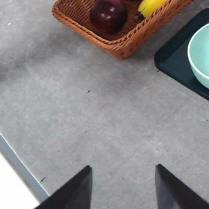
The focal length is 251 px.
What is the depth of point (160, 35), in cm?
45.8
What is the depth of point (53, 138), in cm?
39.2
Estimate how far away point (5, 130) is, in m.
0.418
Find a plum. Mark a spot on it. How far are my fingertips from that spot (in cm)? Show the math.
Where the fingertips would meet: at (124, 173), depth: about 12.3 cm
Plum: at (108, 13), depth: about 43.2 cm
Ahead = object depth - fingertip depth = 43.2 - 12.3 = 30.9 cm
Right of the fingertips: about -2.5 cm
Down from the fingertips: about -20.0 cm
Straight-line distance = sqrt(ahead^2 + right^2 + down^2) = sqrt(30.9^2 + (-2.5)^2 + (-20.0)^2) = 36.9 cm
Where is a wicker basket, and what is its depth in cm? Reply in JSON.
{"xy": [123, 38], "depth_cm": 38.1}
